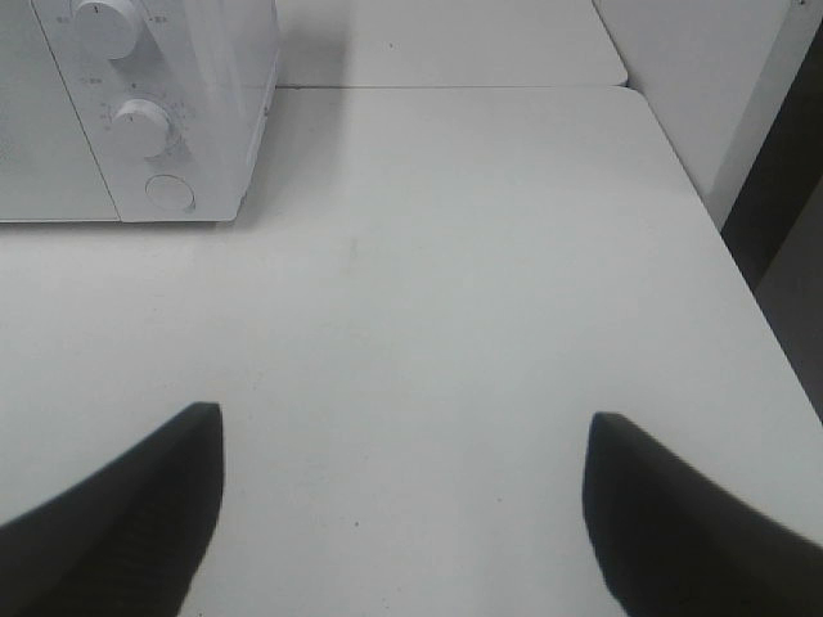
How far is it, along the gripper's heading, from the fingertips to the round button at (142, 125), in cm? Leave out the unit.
32.4
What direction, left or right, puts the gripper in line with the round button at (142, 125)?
left
